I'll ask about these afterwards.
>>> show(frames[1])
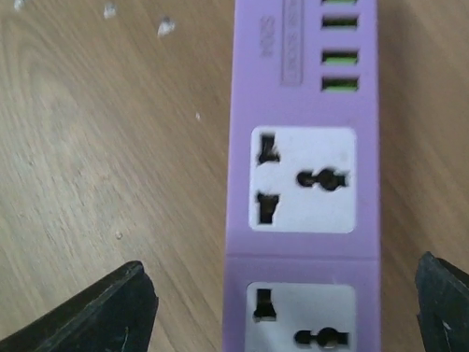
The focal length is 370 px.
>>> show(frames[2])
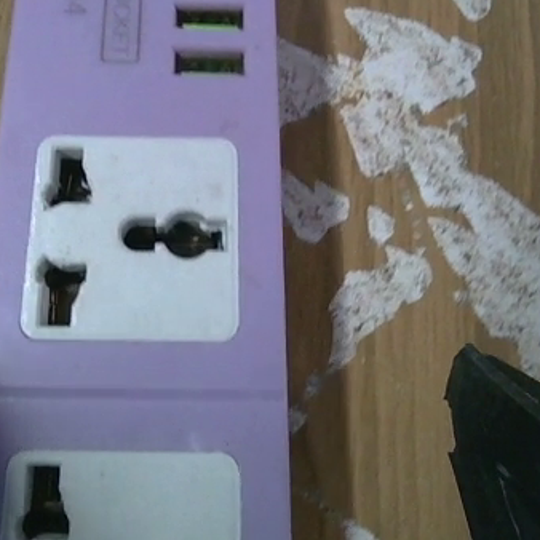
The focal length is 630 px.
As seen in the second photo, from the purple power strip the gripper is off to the right.
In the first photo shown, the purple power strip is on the right.
